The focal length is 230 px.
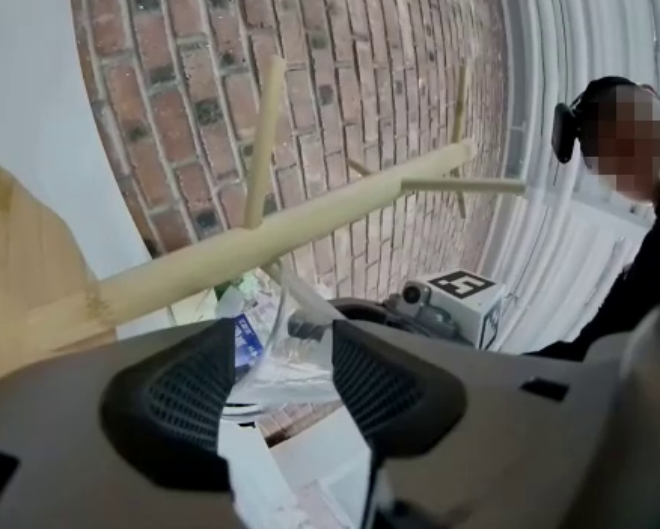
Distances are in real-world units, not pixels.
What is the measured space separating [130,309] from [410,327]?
212mm

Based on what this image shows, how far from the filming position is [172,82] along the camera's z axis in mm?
210

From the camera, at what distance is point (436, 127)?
64.2 centimetres

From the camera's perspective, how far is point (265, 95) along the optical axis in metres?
0.069

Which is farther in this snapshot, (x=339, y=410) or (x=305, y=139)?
(x=339, y=410)

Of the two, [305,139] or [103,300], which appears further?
[305,139]

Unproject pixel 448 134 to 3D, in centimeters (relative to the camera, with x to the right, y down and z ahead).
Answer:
(44.4, -43.8, 70.7)

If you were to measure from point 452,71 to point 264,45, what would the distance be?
2.281 ft

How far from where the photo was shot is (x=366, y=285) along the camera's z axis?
2.608 ft

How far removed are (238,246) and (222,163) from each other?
317 millimetres

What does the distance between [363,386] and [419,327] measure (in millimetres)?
144

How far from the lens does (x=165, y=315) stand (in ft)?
0.910

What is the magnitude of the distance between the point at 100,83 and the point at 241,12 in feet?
0.827

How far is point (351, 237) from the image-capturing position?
2.043ft

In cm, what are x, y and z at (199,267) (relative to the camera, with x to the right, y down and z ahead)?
(-5.1, 0.3, 8.2)

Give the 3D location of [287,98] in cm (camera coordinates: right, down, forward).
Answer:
(-6.7, -29.5, 33.2)

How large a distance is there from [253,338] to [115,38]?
46.4cm

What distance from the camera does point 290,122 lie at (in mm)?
359

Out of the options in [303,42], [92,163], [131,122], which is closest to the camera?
[92,163]

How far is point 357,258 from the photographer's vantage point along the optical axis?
686 millimetres

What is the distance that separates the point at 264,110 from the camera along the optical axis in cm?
7.2

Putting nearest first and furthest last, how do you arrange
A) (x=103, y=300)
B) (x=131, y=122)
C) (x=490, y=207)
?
(x=103, y=300)
(x=131, y=122)
(x=490, y=207)
